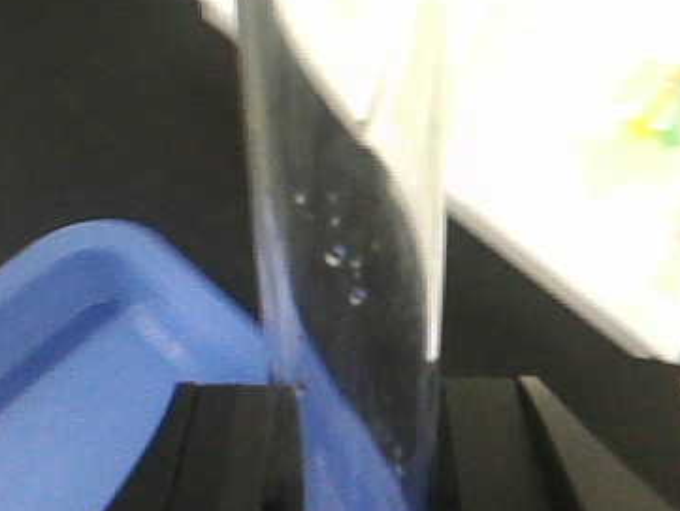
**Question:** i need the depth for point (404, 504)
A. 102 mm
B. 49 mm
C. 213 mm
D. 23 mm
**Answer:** A.

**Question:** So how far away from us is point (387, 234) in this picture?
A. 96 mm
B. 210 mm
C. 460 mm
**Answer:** A.

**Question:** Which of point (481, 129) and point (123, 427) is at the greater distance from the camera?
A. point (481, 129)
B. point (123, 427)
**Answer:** A.

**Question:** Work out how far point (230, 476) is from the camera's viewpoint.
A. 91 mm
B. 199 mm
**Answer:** A.

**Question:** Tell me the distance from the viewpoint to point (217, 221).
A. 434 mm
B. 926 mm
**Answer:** A.

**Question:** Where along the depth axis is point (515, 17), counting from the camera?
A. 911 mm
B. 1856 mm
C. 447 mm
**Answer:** C.

